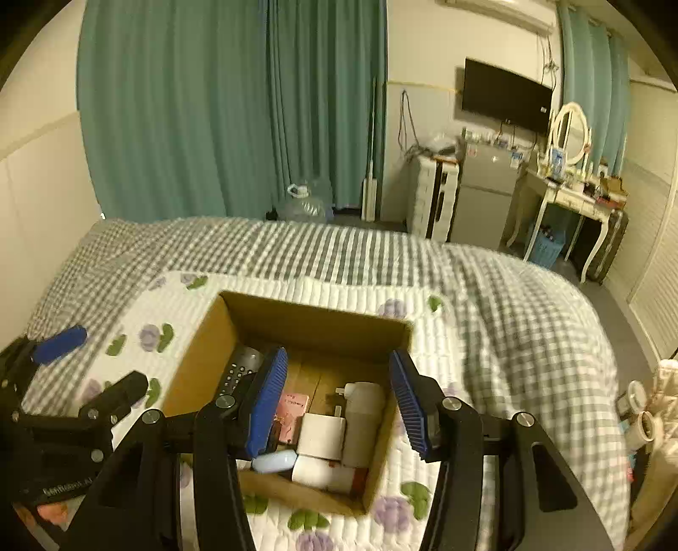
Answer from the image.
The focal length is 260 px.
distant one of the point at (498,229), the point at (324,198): the point at (324,198)
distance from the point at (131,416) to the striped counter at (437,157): not found
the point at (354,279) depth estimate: 0.44 metres
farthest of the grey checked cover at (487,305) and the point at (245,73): the point at (245,73)
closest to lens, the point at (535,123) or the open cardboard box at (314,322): the open cardboard box at (314,322)
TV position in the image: (504,96)
